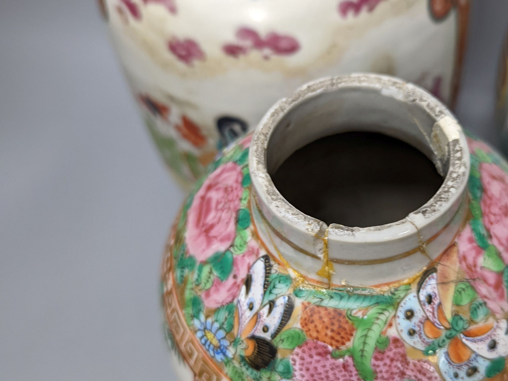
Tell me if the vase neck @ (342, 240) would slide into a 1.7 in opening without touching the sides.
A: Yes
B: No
B: No
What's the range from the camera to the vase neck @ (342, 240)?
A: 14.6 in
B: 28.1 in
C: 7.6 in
A: 14.6 in
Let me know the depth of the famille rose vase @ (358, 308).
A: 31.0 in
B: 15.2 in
B: 15.2 in
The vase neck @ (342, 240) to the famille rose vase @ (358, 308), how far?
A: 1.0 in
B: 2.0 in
A: 1.0 in
